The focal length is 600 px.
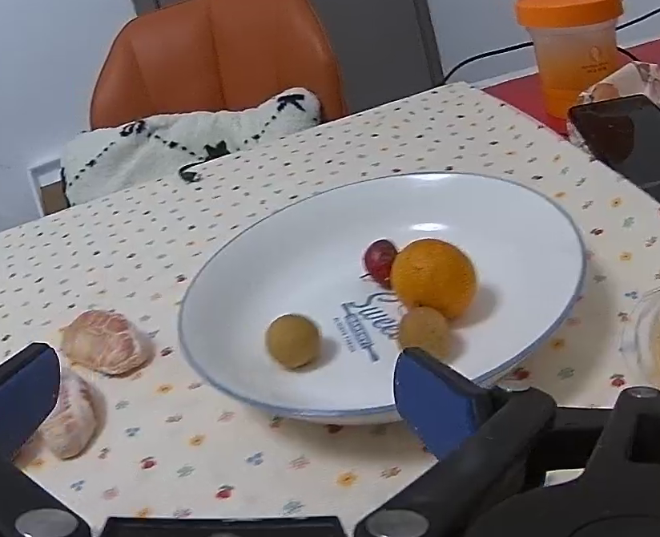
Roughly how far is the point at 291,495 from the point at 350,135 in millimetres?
429

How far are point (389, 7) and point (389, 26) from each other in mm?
63

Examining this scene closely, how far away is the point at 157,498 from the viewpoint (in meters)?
0.25

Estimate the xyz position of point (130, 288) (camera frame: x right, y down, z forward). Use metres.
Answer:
(-0.146, 0.016, 0.424)

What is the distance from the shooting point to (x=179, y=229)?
1.618 feet

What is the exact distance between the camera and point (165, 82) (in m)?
1.03

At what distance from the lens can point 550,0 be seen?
46.4 centimetres

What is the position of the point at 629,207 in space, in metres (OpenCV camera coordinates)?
(0.185, -0.032, 0.333)

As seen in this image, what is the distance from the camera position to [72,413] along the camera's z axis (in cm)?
28.7

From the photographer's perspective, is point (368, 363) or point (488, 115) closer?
point (368, 363)

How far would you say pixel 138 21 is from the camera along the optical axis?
1.04m

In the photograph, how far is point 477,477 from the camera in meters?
0.07

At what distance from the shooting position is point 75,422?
283 mm

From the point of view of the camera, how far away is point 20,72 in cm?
158.4

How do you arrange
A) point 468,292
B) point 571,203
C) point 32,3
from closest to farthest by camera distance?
1. point 468,292
2. point 571,203
3. point 32,3

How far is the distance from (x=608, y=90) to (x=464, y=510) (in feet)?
1.56

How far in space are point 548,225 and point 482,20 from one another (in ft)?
4.56

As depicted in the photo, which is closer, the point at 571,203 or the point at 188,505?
the point at 188,505

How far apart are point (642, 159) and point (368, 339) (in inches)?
9.28

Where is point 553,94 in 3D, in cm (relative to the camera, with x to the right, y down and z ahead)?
(20.8, -15.1, 50.4)

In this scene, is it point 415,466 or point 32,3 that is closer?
point 415,466

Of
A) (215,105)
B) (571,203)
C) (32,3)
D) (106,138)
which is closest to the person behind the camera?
(571,203)

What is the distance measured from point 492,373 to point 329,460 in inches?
3.19
